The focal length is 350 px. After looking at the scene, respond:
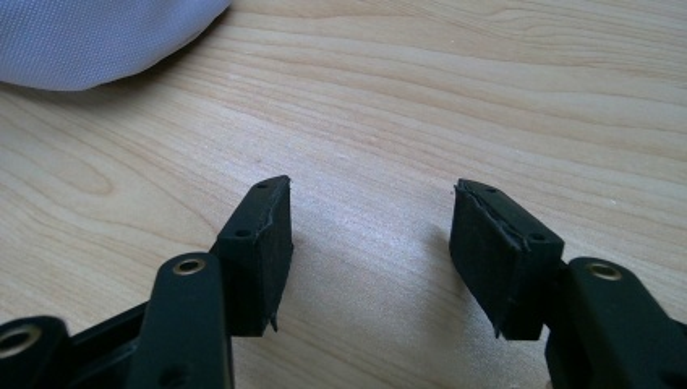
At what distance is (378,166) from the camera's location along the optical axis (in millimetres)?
122

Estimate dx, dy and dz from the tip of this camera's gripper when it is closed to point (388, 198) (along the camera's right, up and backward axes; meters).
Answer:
(0.006, 0.005, -0.004)

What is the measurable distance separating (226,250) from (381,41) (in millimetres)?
124

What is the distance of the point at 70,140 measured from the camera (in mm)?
126

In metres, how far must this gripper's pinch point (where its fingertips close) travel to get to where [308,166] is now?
0.03

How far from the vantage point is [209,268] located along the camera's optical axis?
63 mm

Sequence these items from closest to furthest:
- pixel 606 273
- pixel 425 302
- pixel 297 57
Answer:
pixel 606 273 → pixel 425 302 → pixel 297 57

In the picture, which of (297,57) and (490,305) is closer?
(490,305)

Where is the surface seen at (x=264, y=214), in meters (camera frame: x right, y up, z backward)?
(-0.017, -0.004, -0.075)

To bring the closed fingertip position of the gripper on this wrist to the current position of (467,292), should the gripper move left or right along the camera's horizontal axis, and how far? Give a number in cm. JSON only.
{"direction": "right", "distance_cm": 2.7}

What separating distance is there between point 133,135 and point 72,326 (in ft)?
0.22

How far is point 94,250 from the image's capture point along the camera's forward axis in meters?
0.10

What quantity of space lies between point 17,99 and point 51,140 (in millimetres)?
28

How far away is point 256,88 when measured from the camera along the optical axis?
0.458ft

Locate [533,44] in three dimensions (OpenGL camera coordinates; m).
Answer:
(0.085, 0.067, -0.156)

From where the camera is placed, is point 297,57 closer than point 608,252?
No

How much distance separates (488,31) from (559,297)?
0.444ft

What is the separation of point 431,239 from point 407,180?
22 mm

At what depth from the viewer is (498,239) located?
0.07 m

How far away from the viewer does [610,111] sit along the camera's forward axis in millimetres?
136

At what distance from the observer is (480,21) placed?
163 mm

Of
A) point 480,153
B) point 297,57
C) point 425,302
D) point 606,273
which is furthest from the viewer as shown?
point 297,57

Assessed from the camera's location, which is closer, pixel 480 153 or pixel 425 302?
pixel 425 302

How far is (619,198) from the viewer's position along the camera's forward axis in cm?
11.7

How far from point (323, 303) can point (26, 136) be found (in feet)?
0.41

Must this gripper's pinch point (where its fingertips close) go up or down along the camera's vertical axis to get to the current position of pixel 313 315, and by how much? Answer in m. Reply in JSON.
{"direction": "down", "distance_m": 0.027}

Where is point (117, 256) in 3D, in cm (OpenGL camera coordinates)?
(-6.7, -1.9, -10.4)
